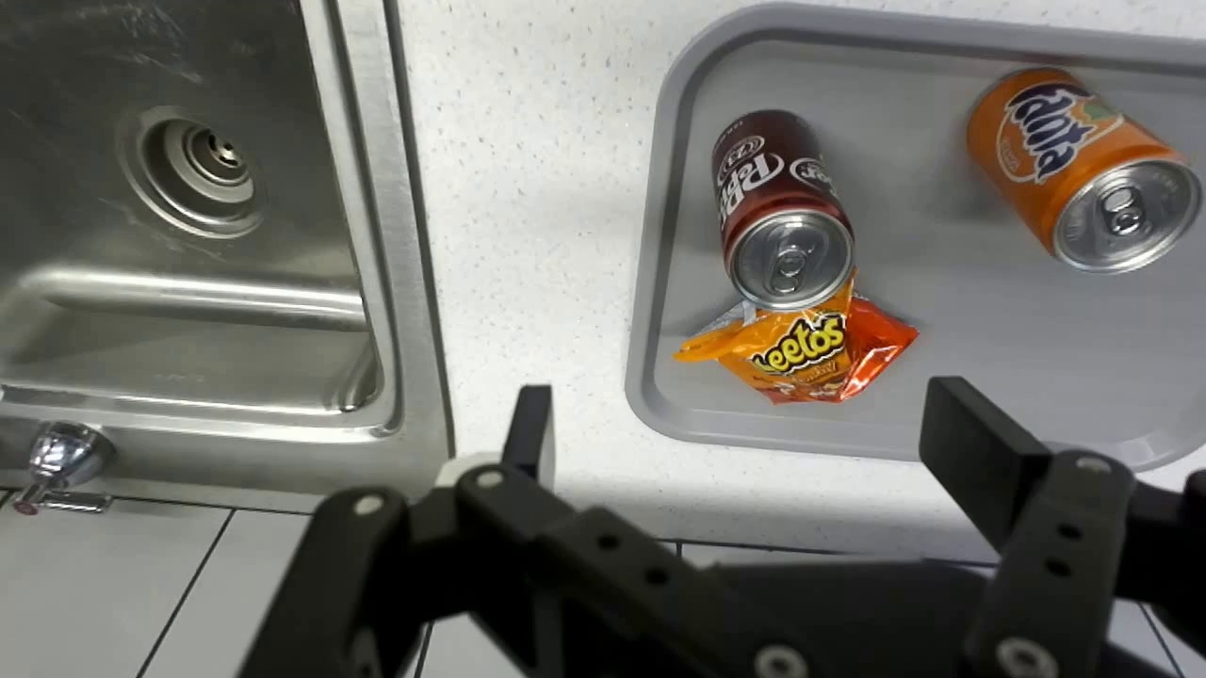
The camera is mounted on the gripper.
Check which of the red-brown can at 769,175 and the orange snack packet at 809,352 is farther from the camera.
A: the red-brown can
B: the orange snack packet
B
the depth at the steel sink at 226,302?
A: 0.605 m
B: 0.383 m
A
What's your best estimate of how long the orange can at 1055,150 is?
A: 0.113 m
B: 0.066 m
A
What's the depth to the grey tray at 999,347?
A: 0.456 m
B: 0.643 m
A
